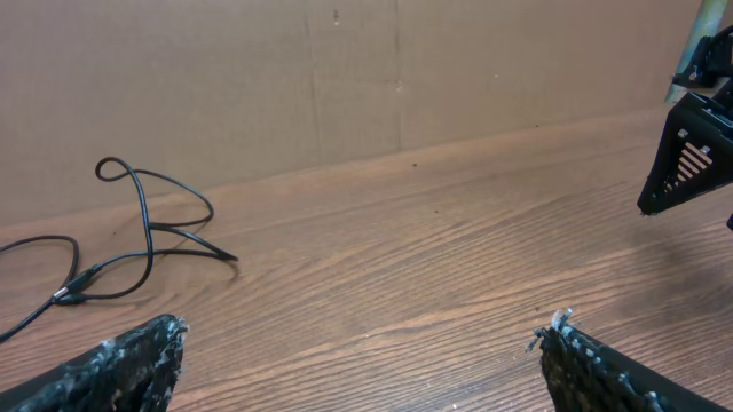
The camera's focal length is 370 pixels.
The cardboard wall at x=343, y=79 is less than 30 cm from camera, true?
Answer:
No
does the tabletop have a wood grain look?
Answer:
Yes, it has a brown wood grain pattern.
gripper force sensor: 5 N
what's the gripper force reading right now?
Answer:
The gripper force reads 5 N.
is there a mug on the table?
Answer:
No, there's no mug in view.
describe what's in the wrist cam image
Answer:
A mostly bare wood-grain surface with a tangled black cable on the left, two dark, scuffed gripper tips at the bottom corners, a black slotted part at the right edge and a plain brownish panel behind.
